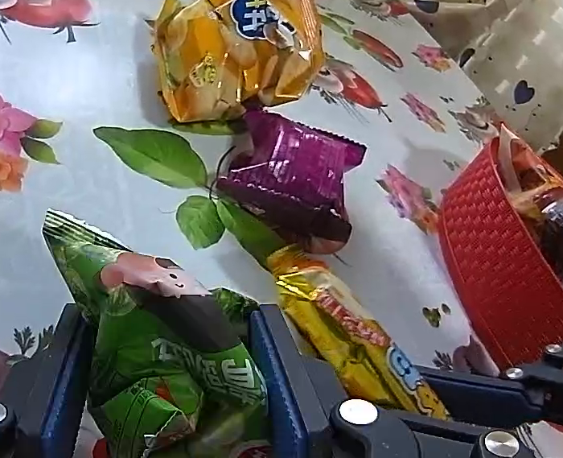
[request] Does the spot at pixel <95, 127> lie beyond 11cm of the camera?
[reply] yes
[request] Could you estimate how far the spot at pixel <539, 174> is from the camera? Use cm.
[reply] 26.9cm
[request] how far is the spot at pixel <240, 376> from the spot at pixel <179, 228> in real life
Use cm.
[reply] 10.1cm
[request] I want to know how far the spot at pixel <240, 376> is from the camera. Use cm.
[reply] 9.5cm
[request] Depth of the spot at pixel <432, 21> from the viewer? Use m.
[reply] 0.626m
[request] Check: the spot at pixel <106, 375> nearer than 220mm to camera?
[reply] yes
